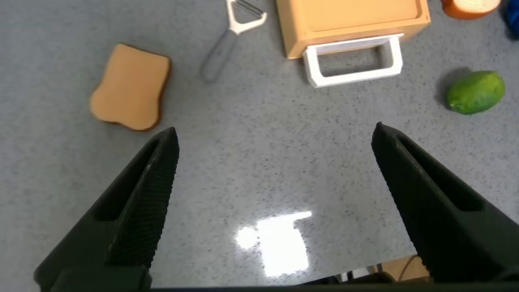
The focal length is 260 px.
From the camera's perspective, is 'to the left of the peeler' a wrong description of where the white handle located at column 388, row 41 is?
yes

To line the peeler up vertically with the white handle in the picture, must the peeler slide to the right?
yes

